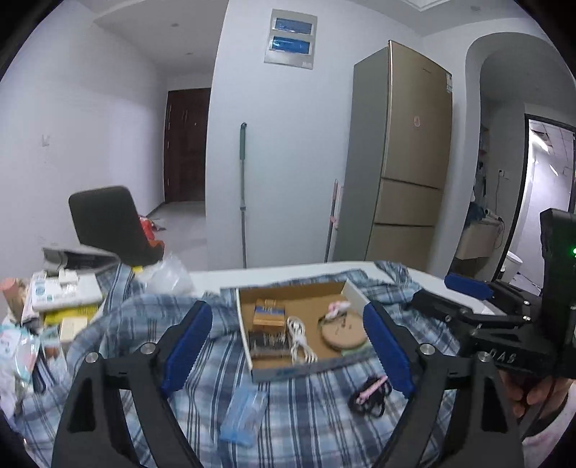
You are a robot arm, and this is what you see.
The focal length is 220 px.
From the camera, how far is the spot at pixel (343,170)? Somewhere near 1.49m.
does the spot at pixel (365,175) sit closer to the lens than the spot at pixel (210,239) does yes
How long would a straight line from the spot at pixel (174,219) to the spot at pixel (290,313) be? Approximately 3.22m.
